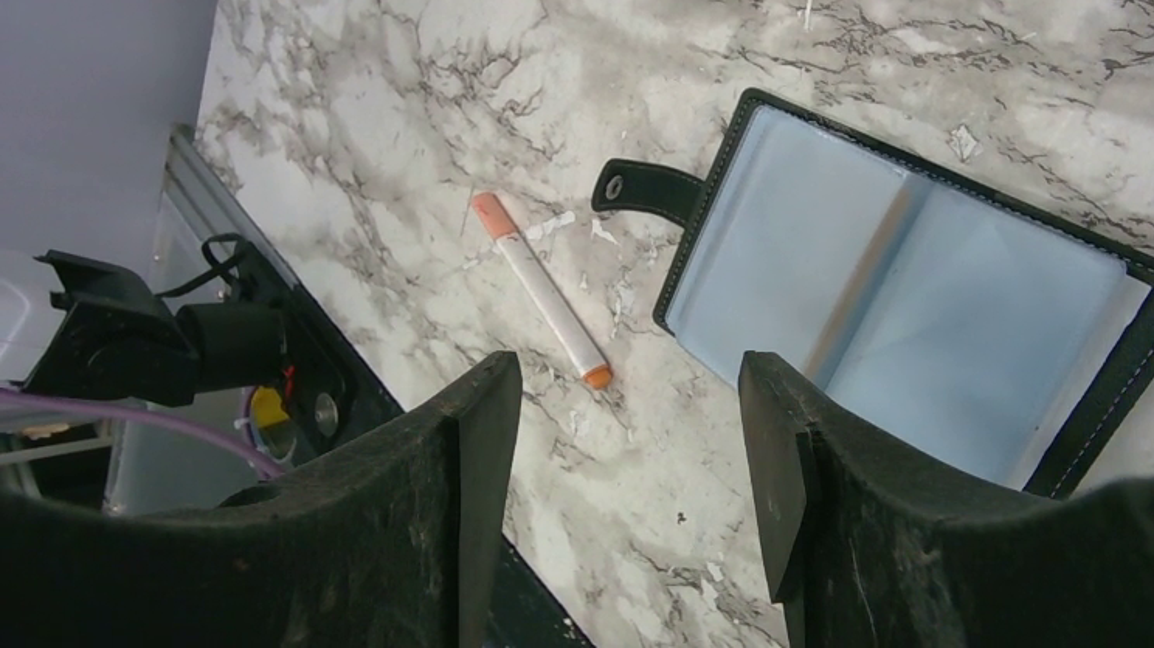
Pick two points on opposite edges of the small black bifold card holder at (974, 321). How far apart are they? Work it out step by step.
True size: about 18.0 cm
Edge pixels: (600, 174), (1132, 401)
Apparent size = sqrt((1132 - 600)^2 + (401 - 174)^2) = 578 px
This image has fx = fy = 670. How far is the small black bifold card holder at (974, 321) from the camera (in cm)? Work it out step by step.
Depth = focal length * true size / apparent size = 670 * 18.0 / 578 = 20.9 cm
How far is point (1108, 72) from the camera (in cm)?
18.8
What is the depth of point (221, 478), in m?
0.597
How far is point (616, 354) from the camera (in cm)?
30.5
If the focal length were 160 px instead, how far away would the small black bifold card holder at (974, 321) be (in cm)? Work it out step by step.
Depth = focal length * true size / apparent size = 160 * 18.0 / 578 = 5.0 cm
